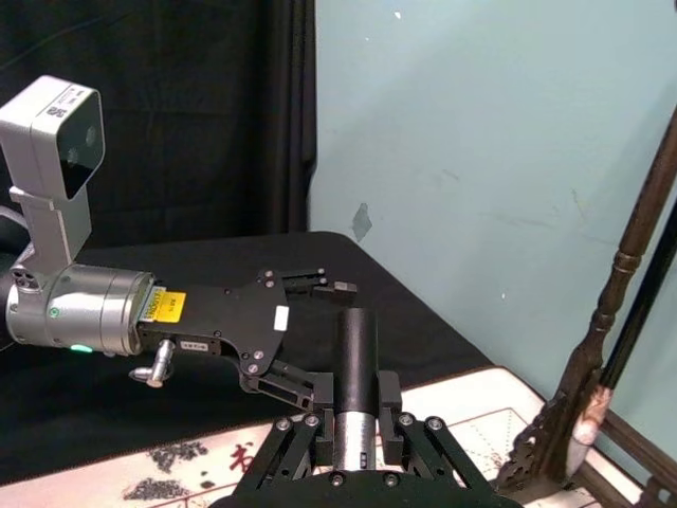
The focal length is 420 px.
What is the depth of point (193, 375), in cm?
40.2
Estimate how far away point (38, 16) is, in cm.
60.2
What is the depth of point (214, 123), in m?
0.808
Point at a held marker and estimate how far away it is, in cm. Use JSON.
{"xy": [357, 350], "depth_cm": 16.6}
